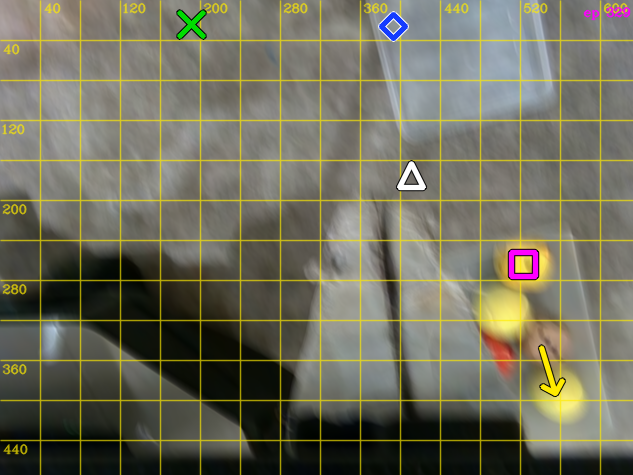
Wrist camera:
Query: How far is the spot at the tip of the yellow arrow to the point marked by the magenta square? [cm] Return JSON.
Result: {"result_cm": 17.4}
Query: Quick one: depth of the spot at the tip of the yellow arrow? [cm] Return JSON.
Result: {"result_cm": 50.1}
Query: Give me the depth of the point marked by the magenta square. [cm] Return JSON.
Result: {"result_cm": 47.1}
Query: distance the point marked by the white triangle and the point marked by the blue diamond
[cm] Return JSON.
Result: {"result_cm": 17.7}
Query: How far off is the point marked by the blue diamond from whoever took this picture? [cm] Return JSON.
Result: {"result_cm": 49.4}
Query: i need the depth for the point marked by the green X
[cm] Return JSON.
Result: {"result_cm": 52.4}
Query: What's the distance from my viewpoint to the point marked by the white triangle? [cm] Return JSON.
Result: {"result_cm": 52.3}
